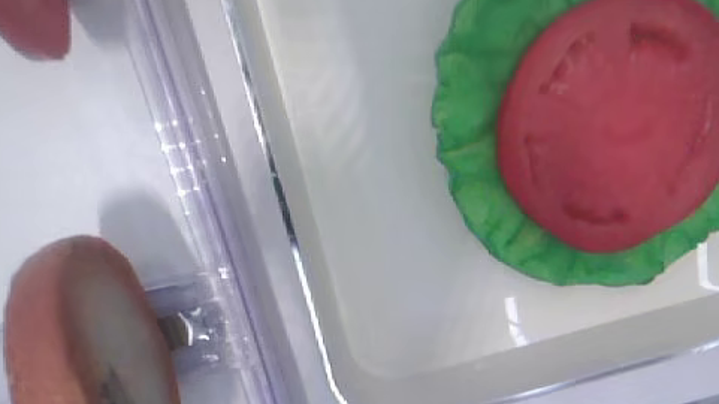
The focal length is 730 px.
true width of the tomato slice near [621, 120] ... 3.1 in
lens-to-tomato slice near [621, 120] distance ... 9.3 in
